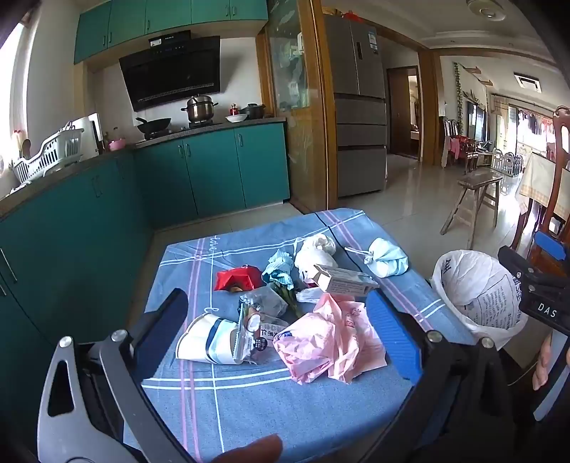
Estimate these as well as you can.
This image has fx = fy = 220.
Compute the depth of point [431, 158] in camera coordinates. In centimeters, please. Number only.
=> 327.2
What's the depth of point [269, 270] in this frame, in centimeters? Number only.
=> 36.1
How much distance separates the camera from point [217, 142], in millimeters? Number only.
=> 1590
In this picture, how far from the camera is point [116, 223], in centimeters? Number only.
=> 98.9
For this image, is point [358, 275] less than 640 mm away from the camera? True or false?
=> true
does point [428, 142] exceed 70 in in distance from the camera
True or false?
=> true
